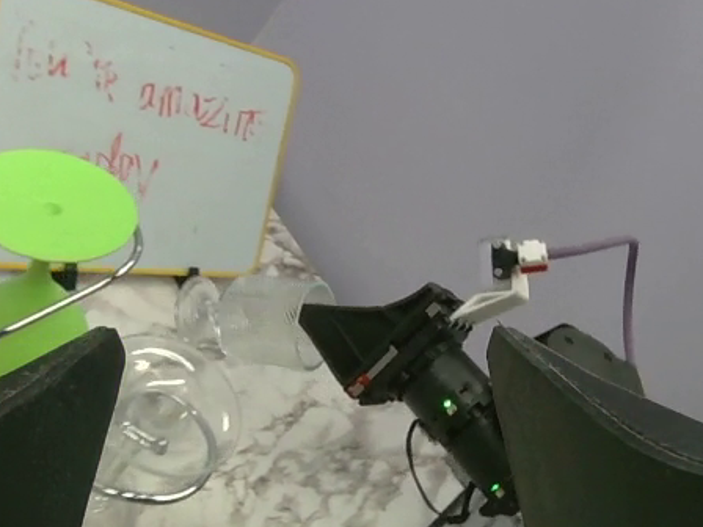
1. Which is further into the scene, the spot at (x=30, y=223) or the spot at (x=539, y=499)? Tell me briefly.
The spot at (x=30, y=223) is deeper.
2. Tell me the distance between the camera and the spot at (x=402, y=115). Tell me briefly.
I'd estimate 33.9 inches.
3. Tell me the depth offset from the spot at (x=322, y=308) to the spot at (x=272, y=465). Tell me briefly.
8.0 inches farther.
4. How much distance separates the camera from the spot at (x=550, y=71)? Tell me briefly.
Looks like 28.9 inches.
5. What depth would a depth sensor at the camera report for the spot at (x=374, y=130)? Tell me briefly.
Approximately 35.1 inches.
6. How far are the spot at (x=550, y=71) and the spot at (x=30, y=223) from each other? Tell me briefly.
I'd say 25.1 inches.
